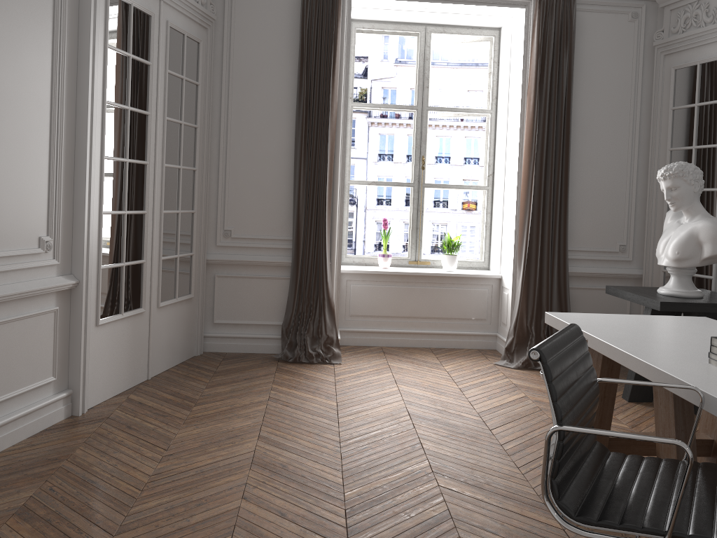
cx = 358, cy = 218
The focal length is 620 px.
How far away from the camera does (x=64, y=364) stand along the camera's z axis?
3537 millimetres

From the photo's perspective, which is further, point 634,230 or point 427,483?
point 634,230

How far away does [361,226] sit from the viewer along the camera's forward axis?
8.78 meters

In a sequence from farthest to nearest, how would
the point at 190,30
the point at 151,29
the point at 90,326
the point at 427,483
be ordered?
the point at 190,30
the point at 151,29
the point at 90,326
the point at 427,483

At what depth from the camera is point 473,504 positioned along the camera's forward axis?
271cm

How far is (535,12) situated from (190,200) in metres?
3.22

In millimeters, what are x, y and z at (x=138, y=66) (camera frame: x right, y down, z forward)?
(-1436, -994, 4036)

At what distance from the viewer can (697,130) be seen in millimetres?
4850

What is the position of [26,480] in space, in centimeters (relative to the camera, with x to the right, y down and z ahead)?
(-148, 117, 276)

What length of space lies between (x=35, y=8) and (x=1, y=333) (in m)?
1.66

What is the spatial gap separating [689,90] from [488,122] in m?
1.79

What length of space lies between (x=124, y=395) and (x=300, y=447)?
54.9 inches

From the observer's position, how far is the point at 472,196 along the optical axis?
878cm

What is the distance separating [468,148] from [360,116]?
1604 mm

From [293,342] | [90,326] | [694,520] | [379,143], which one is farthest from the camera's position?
[379,143]

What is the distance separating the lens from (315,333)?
506 cm

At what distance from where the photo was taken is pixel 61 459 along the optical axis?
2983 millimetres

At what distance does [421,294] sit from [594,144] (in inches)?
78.8

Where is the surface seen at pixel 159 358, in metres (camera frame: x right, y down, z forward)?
(-1.43, 1.01, 4.47)

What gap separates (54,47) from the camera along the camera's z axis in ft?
10.9

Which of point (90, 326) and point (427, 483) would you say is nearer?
point (427, 483)

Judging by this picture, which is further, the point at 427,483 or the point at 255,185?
the point at 255,185

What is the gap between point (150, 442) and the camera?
3.23m
